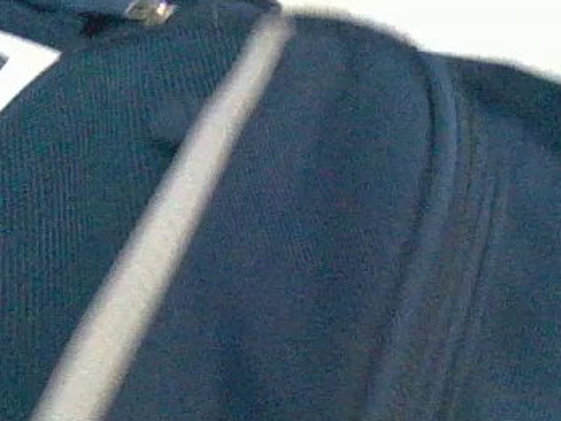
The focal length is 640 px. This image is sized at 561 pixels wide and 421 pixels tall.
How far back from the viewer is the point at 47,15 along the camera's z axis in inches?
10.56

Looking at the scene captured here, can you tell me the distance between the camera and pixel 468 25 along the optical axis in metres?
0.44

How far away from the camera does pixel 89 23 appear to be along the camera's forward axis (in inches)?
10.65

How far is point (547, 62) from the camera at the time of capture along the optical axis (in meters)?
0.45
